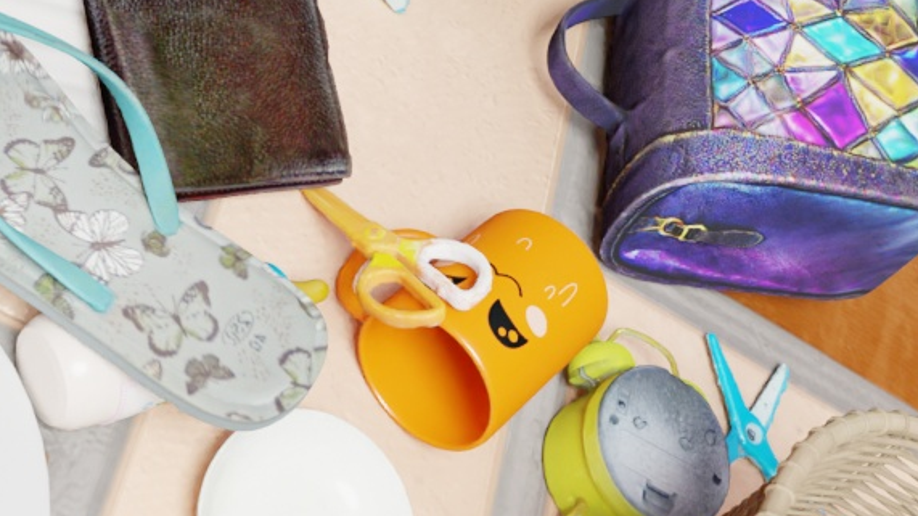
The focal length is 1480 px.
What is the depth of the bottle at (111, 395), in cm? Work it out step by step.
Edges: (16, 339), (325, 297)
True size across the view ≈ 13.1 cm
Size in the image = √((325 - 16)² + (339 - 297)²) = 312 px
Distance from the camera = focal length · true size / size in the image = 1480 · 13.1 / 312 = 62.1 cm
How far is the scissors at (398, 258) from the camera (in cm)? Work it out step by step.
Edges: (305, 199), (494, 272)
True size across the view ≈ 9.2 cm
Size in the image = √((494 - 305)² + (272 - 199)²) = 203 px
Distance from the camera = focal length · true size / size in the image = 1480 · 9.2 / 203 = 67.1 cm
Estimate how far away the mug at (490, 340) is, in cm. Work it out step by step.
Edges: (357, 364), (607, 284)
True size across the view ≈ 12.4 cm
Size in the image = √((607 - 357)² + (364 - 284)²) = 262 px
Distance from the camera = focal length · true size / size in the image = 1480 · 12.4 / 262 = 70.0 cm
